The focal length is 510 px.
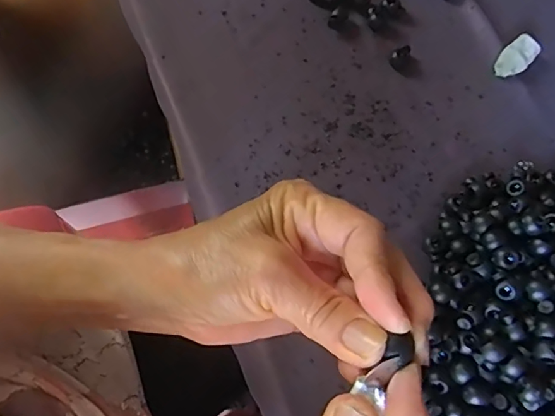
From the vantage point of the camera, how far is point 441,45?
1.384 feet

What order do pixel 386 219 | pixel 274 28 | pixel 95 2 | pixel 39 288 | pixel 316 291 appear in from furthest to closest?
pixel 95 2
pixel 274 28
pixel 386 219
pixel 39 288
pixel 316 291

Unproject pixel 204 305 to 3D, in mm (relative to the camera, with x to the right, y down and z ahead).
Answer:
(-29, 39, 204)

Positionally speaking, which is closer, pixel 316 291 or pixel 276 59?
pixel 316 291

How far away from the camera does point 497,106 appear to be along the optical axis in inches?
16.18

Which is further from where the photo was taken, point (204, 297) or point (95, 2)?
point (95, 2)

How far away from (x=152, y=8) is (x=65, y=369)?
287 millimetres

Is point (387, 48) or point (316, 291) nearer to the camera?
point (316, 291)

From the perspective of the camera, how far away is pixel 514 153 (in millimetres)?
398

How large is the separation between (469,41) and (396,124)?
10.1cm

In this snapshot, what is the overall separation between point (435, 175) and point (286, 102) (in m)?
0.124

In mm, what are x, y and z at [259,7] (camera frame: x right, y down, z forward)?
(-15, -164, 417)

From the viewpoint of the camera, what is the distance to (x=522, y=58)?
41.6 centimetres

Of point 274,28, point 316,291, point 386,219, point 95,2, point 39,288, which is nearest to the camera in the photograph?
point 316,291

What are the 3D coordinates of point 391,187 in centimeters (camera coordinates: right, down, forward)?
(8.3, -1.5, 37.9)

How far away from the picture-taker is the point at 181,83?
390 mm

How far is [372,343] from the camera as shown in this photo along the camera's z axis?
186 mm

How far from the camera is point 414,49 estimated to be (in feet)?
1.369

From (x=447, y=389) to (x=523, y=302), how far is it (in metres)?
0.074

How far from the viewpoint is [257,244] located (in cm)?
20.0

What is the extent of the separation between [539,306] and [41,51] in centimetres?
80.5

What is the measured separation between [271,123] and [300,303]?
215mm

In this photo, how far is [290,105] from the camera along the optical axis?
1.288ft
